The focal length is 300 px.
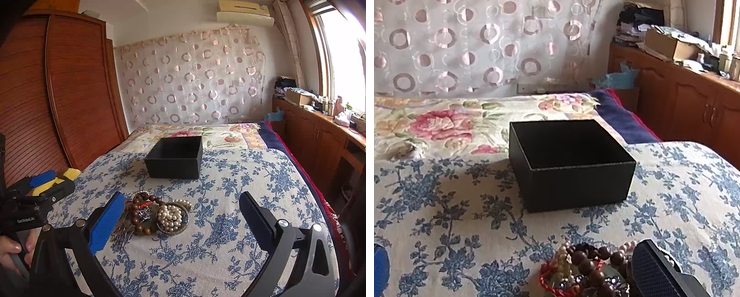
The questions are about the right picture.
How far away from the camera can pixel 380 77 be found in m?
1.819

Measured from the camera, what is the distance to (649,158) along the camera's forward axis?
1.550 ft

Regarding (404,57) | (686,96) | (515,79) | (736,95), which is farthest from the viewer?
(515,79)

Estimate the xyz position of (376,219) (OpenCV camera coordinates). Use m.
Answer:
(-0.195, 0.078, 0.280)

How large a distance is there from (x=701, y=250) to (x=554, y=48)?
206.5 centimetres

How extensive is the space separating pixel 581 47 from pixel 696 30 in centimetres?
91.7

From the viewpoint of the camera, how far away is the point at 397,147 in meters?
0.959

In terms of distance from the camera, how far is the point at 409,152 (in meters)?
0.860

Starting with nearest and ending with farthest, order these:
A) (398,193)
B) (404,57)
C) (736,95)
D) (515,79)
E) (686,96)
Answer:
(398,193) → (736,95) → (686,96) → (404,57) → (515,79)

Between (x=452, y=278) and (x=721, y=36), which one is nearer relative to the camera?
(x=452, y=278)

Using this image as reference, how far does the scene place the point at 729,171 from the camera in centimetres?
47.0

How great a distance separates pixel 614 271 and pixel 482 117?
1.109 metres

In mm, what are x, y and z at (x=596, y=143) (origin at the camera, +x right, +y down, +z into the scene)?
(58, -7, 429)

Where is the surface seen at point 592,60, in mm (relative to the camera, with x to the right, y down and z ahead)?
(294, -705, 2328)

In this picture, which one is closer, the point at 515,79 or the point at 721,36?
the point at 721,36

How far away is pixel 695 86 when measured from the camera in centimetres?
156.7

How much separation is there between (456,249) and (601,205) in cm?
17.6

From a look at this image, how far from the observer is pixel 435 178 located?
36.3 centimetres

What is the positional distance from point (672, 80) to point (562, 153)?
5.088ft

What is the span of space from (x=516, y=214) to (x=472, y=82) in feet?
6.372

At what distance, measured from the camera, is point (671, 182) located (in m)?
0.417

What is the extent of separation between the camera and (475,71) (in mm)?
2069
